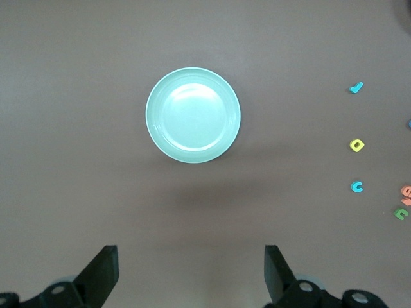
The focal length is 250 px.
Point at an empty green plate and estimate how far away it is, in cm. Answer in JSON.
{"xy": [192, 115], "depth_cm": 53.4}
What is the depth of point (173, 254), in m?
0.61
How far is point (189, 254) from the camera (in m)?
0.61
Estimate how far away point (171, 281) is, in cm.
62.8
